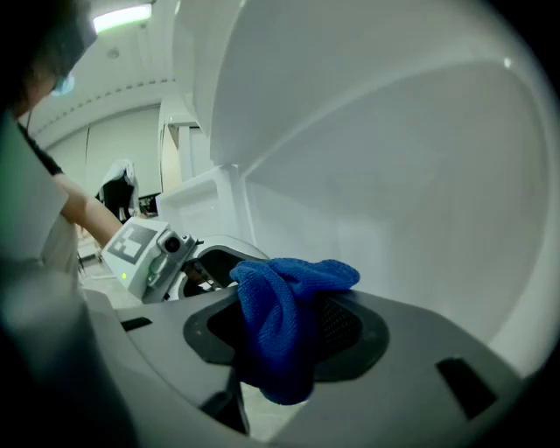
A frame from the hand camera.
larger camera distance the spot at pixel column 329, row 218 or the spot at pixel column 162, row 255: spot at pixel column 329, row 218
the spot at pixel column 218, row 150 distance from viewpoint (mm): 133
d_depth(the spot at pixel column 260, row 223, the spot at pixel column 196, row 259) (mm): 67
